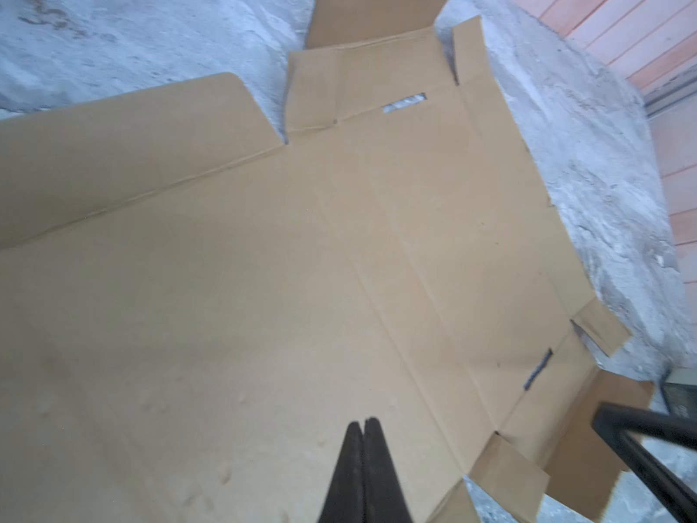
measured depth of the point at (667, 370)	15.4 inches
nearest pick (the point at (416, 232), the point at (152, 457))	The point at (152, 457)
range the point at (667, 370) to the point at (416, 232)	17.7 inches
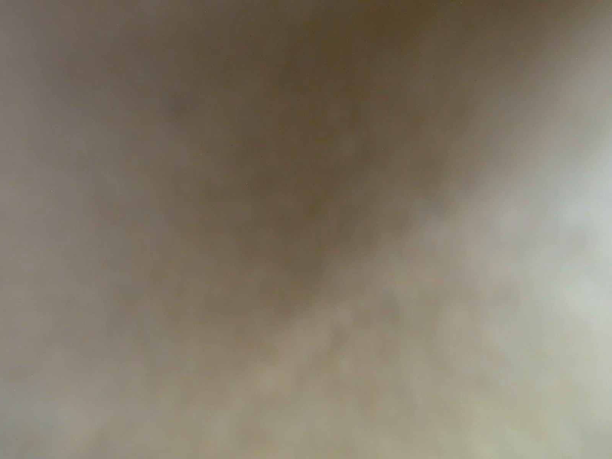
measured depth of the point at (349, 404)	1.0 inches
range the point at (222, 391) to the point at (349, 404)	0.5 inches
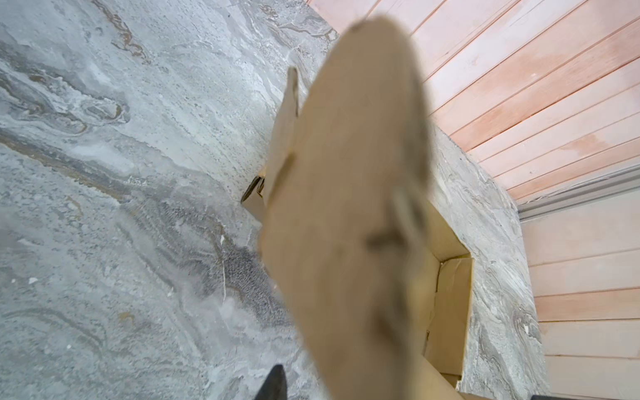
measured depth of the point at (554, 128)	21.1 inches
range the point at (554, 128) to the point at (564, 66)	5.2 inches
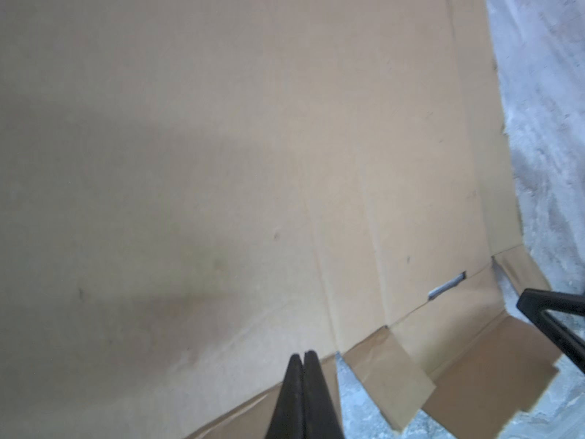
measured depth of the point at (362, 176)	7.2 inches
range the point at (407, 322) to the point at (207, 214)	6.7 inches
